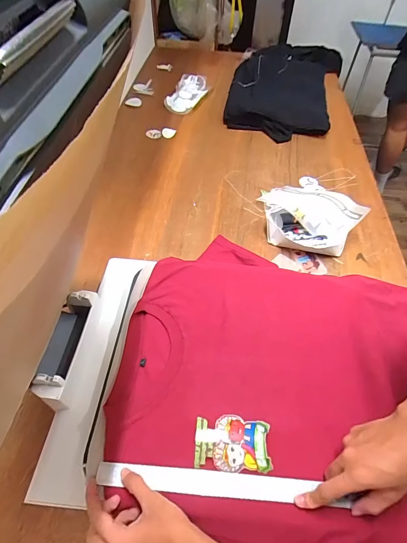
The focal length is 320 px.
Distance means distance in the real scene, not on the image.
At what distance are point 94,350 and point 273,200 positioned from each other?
60.7 cm

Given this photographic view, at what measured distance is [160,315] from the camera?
55.5 cm

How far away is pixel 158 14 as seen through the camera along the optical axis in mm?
1490

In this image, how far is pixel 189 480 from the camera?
0.410 metres

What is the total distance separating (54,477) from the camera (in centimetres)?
43.4

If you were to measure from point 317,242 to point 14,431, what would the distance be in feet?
2.424

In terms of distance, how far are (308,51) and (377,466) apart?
167.8 cm

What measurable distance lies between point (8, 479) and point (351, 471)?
1.637 ft

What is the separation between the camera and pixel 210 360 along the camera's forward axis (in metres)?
0.513

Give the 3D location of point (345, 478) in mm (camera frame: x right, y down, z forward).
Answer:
(164, 239, 368)

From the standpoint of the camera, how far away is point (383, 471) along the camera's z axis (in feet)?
1.161

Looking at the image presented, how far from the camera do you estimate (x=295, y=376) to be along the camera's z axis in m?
0.507

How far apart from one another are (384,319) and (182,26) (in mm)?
1515

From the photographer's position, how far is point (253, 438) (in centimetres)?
43.6

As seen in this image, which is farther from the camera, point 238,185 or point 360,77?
point 360,77

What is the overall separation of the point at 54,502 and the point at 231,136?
41.90 inches

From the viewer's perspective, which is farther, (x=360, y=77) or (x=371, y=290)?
(x=360, y=77)

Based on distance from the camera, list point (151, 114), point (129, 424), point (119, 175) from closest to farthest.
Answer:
point (129, 424) → point (119, 175) → point (151, 114)

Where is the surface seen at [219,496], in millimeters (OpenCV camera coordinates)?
(21, 287, 405)

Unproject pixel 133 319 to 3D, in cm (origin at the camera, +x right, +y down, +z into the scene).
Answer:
(-11.9, 8.2, 53.9)

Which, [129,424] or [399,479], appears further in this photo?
[129,424]

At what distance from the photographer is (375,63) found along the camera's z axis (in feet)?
6.513

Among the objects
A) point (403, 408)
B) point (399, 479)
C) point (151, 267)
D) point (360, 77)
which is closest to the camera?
point (399, 479)
